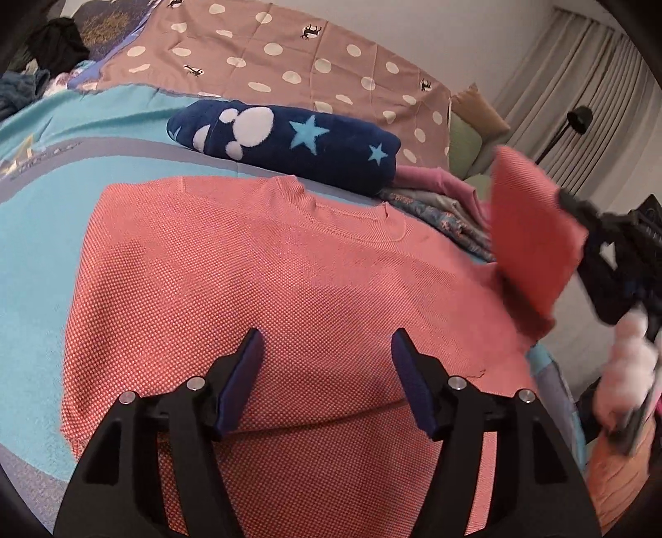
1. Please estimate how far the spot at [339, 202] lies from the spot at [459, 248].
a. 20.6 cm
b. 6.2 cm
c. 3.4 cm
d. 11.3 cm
a
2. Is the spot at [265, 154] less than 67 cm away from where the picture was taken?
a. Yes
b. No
a
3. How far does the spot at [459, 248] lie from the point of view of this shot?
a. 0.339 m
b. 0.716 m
a
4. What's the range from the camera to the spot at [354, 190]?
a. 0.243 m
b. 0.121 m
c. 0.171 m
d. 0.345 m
d
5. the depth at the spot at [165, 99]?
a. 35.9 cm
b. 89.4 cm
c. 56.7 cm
a
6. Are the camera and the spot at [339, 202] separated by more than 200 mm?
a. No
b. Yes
b
